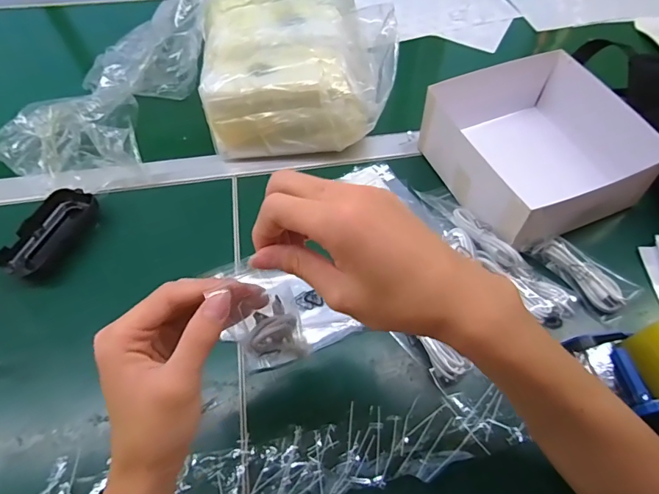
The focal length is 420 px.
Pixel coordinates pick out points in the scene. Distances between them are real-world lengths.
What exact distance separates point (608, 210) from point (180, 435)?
0.480 metres

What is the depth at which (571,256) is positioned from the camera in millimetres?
430

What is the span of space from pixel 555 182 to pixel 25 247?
67.3 cm

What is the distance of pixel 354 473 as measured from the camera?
0.359m

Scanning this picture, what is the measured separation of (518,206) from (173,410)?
341 millimetres

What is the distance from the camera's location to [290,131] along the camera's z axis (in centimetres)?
52.0

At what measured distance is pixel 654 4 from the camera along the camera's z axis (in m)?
0.814

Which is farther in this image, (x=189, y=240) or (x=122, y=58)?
(x=122, y=58)

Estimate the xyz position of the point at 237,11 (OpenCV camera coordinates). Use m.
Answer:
(-0.112, -0.294, 0.538)

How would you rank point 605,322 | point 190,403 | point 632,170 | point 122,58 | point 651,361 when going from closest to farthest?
point 190,403 < point 651,361 < point 605,322 < point 632,170 < point 122,58

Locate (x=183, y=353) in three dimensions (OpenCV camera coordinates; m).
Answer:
(-0.081, 0.060, 0.245)

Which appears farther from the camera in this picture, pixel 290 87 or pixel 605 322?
pixel 290 87

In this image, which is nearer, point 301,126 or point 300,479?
point 300,479

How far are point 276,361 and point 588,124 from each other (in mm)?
482

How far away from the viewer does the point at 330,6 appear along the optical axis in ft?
1.710

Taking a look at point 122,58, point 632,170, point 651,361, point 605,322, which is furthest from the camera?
point 122,58

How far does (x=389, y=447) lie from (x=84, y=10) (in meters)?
2.065

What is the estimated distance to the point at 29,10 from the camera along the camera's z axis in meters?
2.062

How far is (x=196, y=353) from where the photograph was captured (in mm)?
247

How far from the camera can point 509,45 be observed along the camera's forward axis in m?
0.693

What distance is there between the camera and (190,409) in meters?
0.245

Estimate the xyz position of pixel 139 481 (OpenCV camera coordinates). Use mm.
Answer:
(-106, 132, 249)

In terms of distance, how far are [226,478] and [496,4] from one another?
0.833 meters
